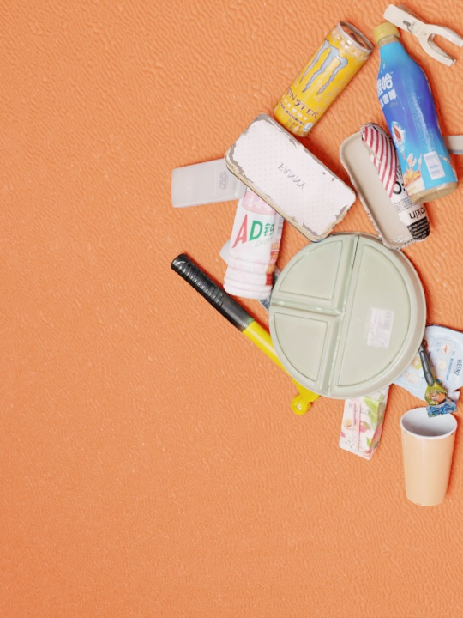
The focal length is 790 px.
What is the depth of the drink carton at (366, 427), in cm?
112.1
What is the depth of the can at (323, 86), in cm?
99.9
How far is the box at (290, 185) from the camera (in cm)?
102.7
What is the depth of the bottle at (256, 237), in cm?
108.7
